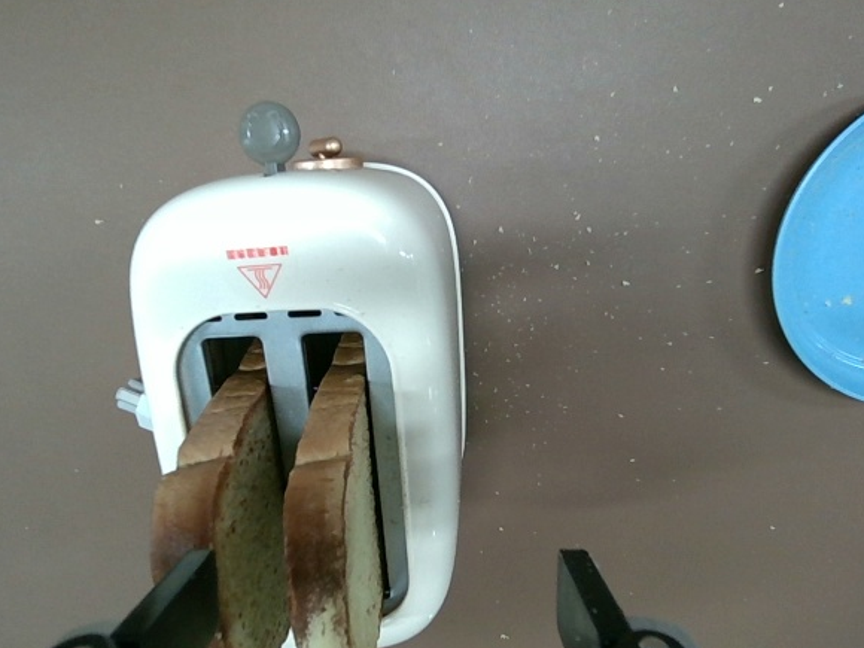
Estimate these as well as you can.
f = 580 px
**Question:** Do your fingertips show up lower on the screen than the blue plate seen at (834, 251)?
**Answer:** Yep

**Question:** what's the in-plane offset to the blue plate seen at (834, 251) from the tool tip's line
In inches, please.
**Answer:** Right 10.3 in; up 4.0 in

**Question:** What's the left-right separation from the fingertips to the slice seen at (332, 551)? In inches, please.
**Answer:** Left 0.7 in

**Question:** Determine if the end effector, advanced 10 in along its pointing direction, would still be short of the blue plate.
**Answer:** Nope

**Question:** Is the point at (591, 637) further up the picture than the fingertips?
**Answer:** Nope

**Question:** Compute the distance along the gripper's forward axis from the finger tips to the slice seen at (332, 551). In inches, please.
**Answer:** 0.3 in

